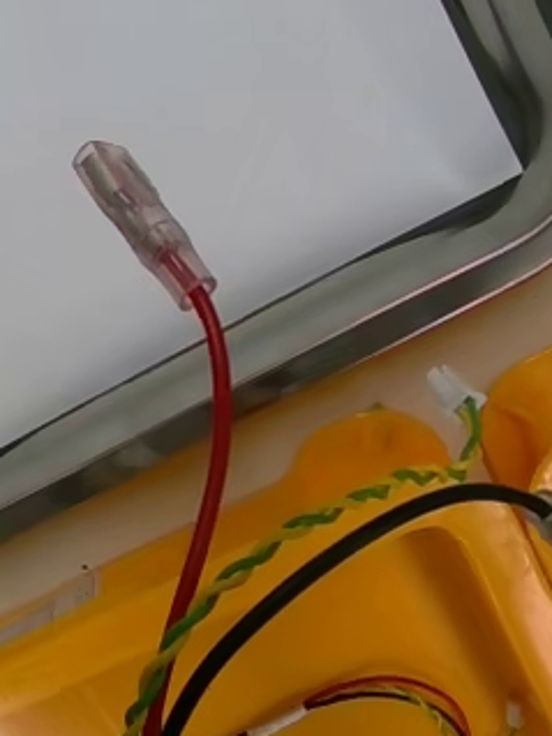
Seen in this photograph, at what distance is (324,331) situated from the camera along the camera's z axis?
256 mm

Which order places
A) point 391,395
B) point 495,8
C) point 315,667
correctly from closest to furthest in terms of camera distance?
1. point 495,8
2. point 391,395
3. point 315,667

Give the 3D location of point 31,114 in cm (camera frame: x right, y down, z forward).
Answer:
(-7.0, -7.3, 25.5)

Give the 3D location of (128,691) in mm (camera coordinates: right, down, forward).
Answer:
(-52, 115, 318)

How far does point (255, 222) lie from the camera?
26.8 centimetres

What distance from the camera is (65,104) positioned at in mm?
255

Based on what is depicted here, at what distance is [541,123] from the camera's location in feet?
0.840

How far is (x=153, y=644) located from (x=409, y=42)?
17.7 centimetres

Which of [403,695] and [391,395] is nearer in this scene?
[391,395]

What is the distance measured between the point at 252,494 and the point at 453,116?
0.130 metres

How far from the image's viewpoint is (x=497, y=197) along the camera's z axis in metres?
0.265

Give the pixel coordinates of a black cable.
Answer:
[368, 529]

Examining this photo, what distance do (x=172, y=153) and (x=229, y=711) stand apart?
194 mm

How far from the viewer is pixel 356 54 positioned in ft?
0.845

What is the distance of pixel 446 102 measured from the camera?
263mm

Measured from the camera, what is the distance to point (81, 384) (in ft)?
0.915

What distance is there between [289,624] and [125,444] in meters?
0.097

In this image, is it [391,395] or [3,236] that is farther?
[391,395]
